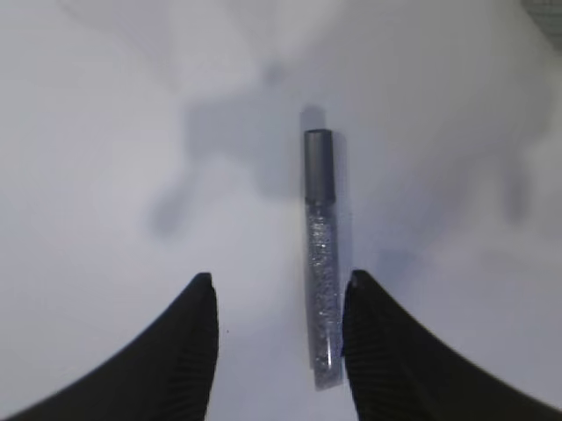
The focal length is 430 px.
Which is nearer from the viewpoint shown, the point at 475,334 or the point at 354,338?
the point at 354,338

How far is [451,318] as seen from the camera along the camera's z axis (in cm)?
22.0

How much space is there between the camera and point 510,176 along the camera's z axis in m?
0.20

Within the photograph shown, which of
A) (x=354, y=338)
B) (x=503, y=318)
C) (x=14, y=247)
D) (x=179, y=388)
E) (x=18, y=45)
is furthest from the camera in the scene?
(x=503, y=318)

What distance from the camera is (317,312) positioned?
7.99 inches

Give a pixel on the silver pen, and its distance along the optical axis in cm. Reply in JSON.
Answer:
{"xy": [321, 255], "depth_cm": 19.4}

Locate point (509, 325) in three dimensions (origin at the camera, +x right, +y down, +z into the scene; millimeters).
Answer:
(116, 68, 223)

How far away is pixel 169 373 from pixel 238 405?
172mm

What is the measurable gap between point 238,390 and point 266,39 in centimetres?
17.2

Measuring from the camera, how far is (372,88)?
18.8 cm

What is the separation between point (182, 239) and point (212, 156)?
42mm

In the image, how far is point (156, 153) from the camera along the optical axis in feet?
0.62

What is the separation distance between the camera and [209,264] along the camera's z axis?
205 millimetres

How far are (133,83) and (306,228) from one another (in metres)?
0.10

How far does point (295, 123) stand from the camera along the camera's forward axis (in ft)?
0.62

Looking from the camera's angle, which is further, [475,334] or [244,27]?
[475,334]

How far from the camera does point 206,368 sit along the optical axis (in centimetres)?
10.4

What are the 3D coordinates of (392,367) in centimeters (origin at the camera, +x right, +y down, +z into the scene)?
(2.0, 3.1, 7.8)
